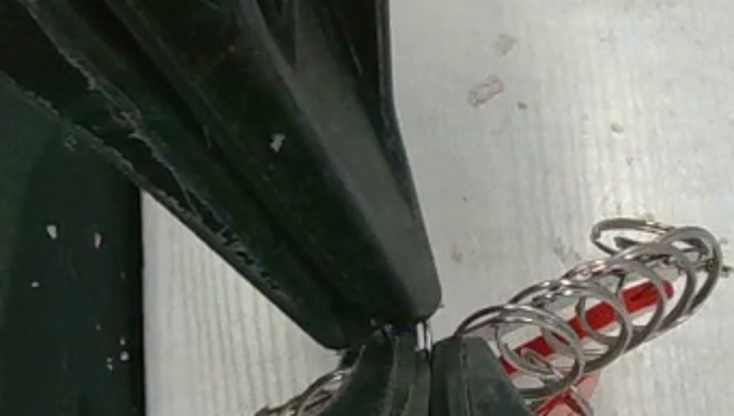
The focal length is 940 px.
As far as I can tell, point (590, 397) is 26.3 centimeters from the camera.
As far as I can tell, point (158, 264) is 29.0 centimeters from the camera.
As far as I can tell, point (392, 121) is 12.3 centimeters from the camera.
As far as I can tell, point (117, 70) is 9.5 centimeters from the camera.
